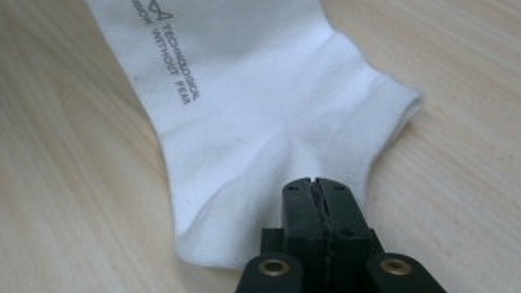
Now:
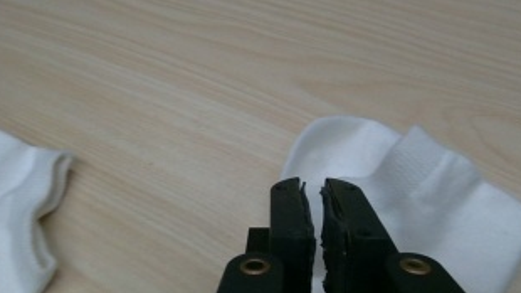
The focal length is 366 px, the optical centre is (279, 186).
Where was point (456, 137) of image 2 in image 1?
out of view
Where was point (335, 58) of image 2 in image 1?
out of view
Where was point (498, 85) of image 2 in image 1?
out of view
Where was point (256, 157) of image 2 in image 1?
out of view
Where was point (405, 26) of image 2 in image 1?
out of view
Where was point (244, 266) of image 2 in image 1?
on the gripper
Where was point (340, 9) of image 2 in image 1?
out of view
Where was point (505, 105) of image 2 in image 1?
out of view
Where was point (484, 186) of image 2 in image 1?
out of view
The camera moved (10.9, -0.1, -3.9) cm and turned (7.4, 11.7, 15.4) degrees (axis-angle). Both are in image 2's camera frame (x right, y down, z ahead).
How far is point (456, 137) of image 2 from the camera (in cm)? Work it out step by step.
In image 1: out of view, so can't triangulate
Depth: about 17.9 cm
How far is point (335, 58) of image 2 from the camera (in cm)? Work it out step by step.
In image 1: out of view, so can't triangulate
Depth: about 20.9 cm
